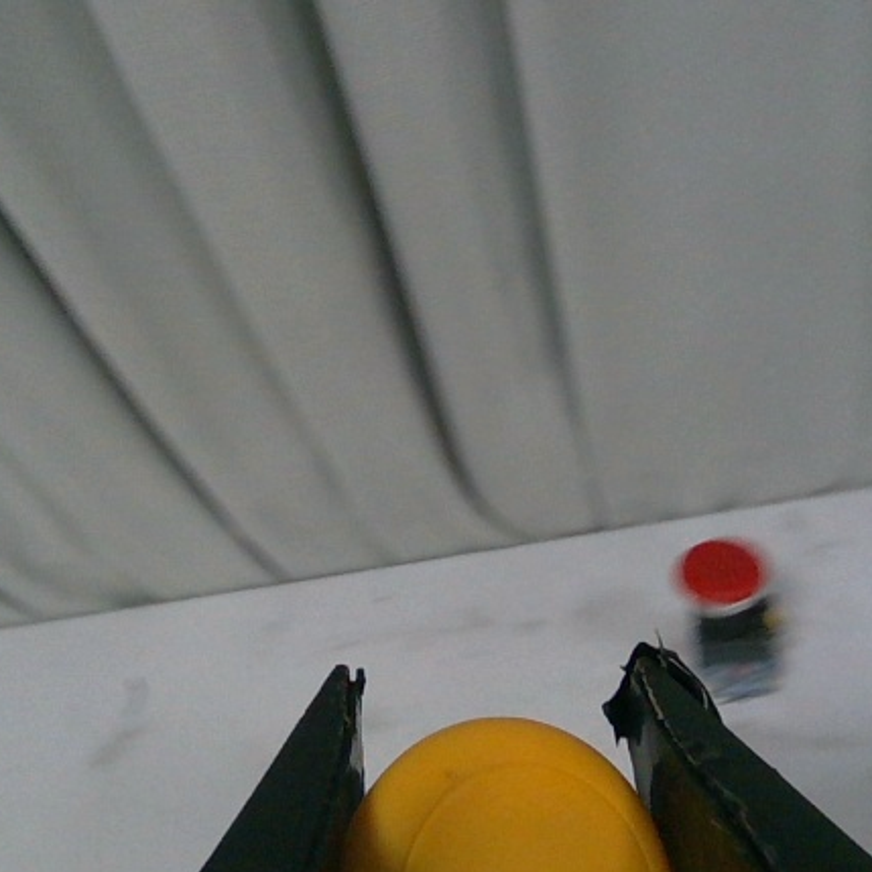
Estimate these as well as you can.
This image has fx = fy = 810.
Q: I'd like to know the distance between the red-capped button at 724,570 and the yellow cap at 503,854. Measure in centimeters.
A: 30.3 cm
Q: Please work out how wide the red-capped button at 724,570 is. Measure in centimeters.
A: 3.7 cm
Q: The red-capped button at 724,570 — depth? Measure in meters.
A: 0.351 m
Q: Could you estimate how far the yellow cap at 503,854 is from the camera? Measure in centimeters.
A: 7.9 cm
